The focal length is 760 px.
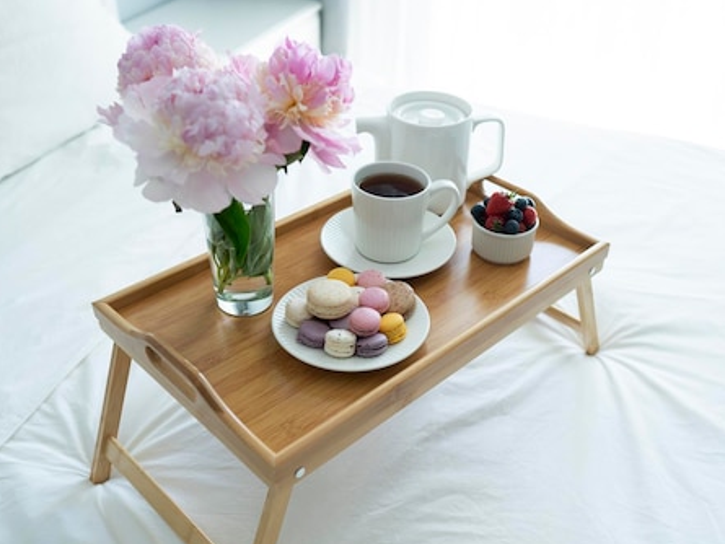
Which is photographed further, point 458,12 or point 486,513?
point 458,12

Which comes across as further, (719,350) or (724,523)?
(719,350)

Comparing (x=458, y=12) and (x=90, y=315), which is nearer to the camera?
(x=90, y=315)

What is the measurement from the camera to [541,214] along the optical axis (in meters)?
1.21

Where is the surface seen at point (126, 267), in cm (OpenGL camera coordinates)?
(-43, 1, -137)

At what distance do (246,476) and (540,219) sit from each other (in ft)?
1.95

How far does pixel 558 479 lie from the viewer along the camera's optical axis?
3.44 ft

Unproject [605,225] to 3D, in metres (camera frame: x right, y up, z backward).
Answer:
(0.48, 0.09, -1.53)

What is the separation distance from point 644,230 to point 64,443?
1.13 meters

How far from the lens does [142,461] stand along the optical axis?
1.08m

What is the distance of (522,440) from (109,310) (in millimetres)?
605

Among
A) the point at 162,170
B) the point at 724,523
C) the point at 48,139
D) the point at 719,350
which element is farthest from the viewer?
the point at 48,139

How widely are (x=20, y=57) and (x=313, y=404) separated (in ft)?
3.65

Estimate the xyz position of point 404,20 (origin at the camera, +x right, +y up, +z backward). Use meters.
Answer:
(0.13, 0.79, -2.43)

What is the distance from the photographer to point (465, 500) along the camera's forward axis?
1.02 meters

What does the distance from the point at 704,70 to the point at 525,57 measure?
0.49m

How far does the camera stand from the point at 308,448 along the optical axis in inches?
31.6

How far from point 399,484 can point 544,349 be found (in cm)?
38

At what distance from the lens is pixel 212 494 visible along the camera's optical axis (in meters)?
1.03

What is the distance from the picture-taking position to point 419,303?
99cm

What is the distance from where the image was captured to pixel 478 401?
1162mm

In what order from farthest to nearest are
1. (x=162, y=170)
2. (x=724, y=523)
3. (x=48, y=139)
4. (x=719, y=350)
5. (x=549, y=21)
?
(x=549, y=21), (x=48, y=139), (x=719, y=350), (x=724, y=523), (x=162, y=170)

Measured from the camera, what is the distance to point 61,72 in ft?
5.27
